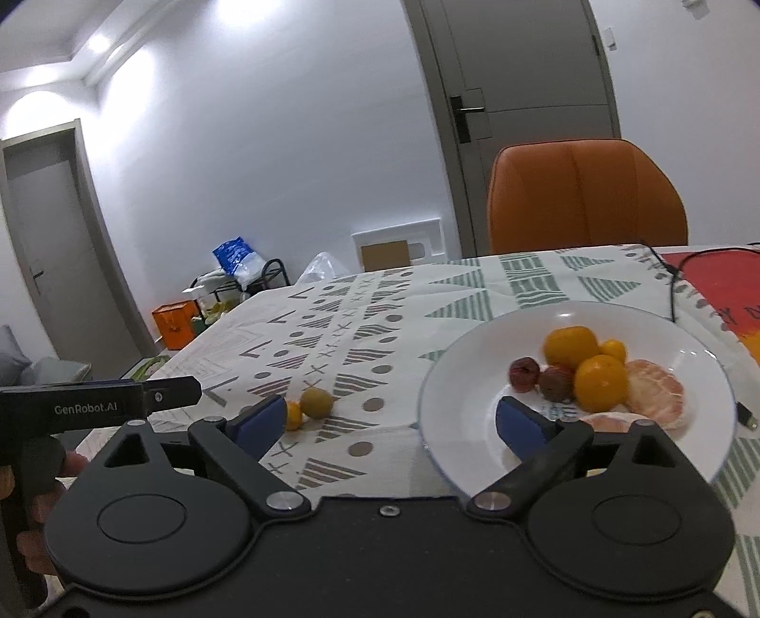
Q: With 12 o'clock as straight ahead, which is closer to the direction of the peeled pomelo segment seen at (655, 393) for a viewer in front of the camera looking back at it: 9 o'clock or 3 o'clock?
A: 9 o'clock
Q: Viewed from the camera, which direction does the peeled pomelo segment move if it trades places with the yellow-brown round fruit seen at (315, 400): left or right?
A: left
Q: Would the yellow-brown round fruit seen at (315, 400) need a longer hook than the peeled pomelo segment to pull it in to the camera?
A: yes
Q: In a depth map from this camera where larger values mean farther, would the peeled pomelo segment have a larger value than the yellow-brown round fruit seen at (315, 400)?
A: no
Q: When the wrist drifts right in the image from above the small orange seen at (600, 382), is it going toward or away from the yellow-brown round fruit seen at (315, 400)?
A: away from
